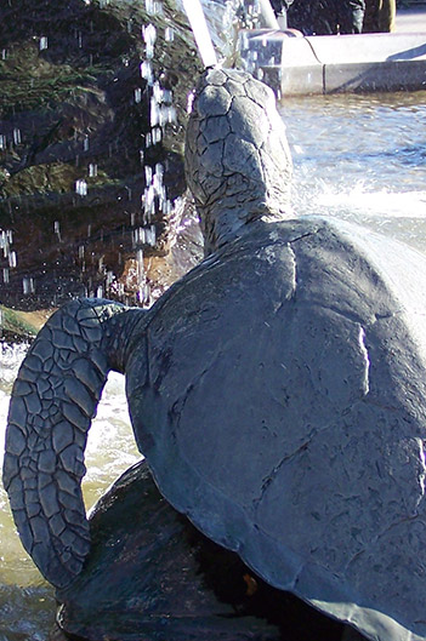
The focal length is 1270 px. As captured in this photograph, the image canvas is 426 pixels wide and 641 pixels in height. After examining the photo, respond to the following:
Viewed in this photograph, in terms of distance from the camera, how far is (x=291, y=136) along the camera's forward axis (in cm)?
1052

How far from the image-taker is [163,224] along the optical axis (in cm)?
582

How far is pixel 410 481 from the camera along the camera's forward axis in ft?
7.54

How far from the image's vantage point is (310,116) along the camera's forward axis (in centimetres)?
1142

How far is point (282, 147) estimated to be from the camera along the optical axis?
3.15m

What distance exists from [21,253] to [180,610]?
328cm

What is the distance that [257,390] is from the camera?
2.43m

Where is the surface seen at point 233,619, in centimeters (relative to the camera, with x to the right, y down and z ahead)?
(4, 61, 261)

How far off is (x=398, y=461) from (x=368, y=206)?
18.7ft

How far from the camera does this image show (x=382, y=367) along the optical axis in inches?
94.0

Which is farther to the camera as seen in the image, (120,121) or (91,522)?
(120,121)

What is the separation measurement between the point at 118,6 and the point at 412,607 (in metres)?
3.99

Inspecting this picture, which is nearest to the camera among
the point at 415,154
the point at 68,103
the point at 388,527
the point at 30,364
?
the point at 388,527

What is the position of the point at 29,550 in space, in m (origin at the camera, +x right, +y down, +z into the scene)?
(-0.41, 0.52, 2.86)

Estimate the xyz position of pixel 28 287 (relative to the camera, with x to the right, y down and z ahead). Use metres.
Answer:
(-0.84, -0.15, 5.77)

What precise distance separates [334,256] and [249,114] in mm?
668

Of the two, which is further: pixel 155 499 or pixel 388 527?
pixel 155 499

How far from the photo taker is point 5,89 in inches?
220

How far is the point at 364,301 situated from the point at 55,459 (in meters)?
0.81

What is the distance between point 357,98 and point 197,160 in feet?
31.4

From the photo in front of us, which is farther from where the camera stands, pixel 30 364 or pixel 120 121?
pixel 120 121

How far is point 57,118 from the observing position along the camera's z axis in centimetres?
561

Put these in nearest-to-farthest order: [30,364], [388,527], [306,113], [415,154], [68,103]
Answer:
[388,527], [30,364], [68,103], [415,154], [306,113]
